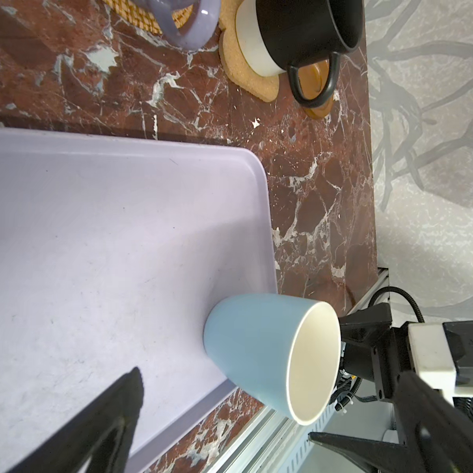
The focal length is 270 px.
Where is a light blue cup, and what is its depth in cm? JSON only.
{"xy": [271, 336], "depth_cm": 18.8}
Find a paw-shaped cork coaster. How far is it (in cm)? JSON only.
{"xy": [260, 86], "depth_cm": 30.2}
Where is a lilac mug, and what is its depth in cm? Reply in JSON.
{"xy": [189, 38], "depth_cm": 16.7}
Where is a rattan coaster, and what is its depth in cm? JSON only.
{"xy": [134, 17], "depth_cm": 19.6}
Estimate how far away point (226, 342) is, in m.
0.219
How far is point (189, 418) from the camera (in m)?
0.230
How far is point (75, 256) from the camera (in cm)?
17.0
